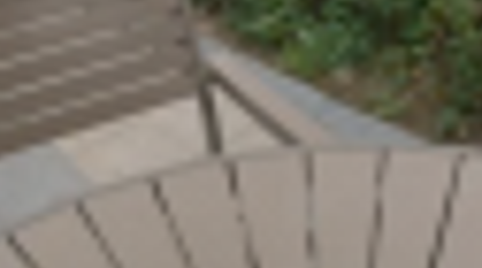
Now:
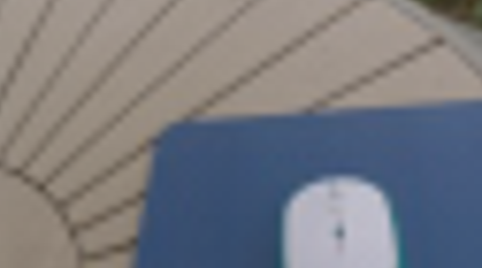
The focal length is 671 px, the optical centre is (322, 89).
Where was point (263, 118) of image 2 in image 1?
out of view
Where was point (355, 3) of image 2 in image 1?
out of view
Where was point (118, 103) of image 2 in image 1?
out of view
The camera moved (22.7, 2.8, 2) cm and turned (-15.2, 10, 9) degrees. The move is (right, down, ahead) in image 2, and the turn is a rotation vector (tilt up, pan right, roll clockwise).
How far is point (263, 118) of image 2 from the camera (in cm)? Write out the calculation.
In image 1: out of view, so can't triangulate
Estimated depth ≈ 40.3 cm
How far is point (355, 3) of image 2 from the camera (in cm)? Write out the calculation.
In image 1: out of view, so can't triangulate
Estimated depth ≈ 48.5 cm
